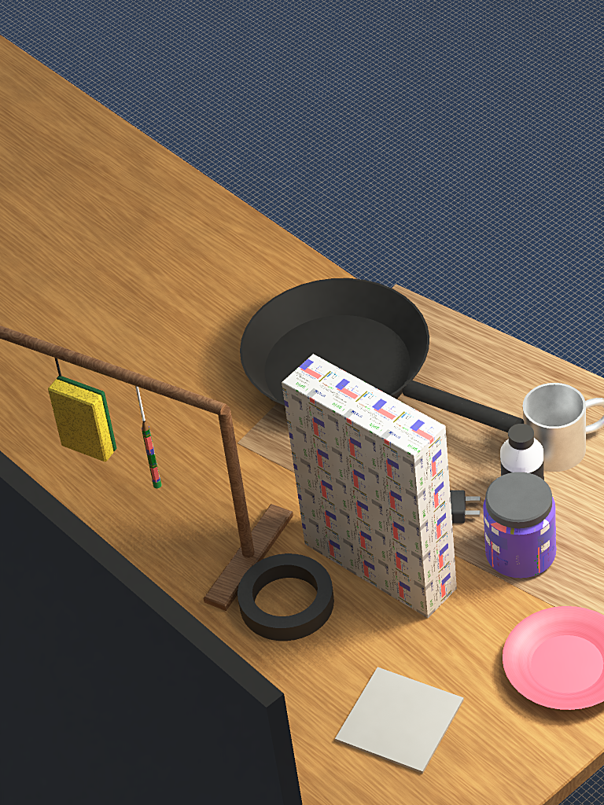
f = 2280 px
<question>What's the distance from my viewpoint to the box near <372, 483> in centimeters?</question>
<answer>250</answer>
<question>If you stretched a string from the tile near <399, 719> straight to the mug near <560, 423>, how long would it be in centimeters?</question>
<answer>47</answer>
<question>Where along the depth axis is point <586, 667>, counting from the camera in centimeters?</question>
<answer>254</answer>
